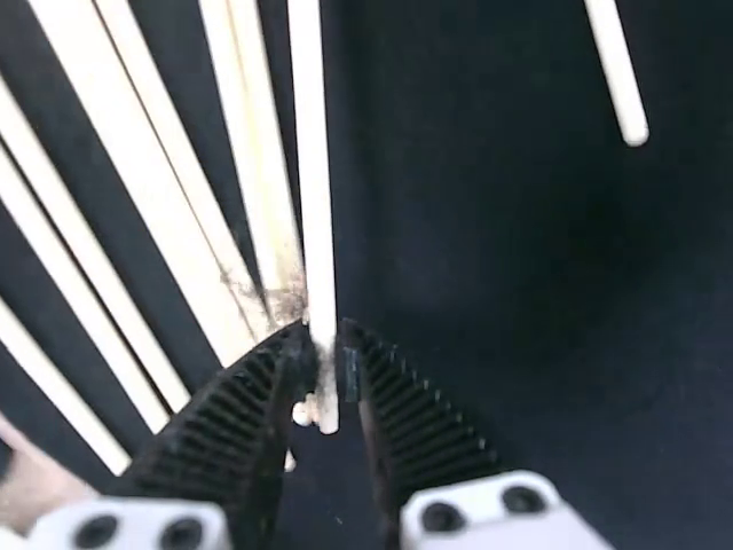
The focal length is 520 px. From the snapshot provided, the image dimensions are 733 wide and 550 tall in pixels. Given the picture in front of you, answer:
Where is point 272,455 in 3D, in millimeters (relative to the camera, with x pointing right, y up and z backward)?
(-16, -35, -97)

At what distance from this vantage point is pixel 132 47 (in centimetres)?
11.5

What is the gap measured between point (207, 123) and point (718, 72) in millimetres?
129

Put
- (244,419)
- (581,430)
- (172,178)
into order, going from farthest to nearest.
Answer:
(581,430) → (172,178) → (244,419)

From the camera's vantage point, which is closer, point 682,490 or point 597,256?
point 597,256

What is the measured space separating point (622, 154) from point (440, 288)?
2.34 inches

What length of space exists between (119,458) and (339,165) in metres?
0.111

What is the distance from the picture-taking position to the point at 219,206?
131 millimetres

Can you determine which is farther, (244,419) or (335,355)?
(335,355)

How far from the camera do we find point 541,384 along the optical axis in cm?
16.3

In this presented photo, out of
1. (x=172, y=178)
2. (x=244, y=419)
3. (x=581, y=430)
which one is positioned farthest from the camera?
(x=581, y=430)

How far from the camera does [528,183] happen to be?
0.453ft

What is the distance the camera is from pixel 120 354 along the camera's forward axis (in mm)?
145

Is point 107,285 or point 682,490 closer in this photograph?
point 107,285

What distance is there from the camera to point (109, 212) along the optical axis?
5.09 inches

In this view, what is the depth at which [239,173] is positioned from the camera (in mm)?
129

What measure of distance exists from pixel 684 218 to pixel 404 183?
81 millimetres

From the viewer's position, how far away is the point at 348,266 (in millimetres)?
141

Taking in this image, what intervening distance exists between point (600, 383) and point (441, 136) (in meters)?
0.096

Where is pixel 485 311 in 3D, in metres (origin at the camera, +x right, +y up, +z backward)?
(0.036, -0.013, -0.151)

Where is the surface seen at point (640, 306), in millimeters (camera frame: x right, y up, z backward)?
(84, -12, -156)

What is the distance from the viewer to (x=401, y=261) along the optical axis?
0.467 feet

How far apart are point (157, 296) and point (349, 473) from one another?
0.293 feet
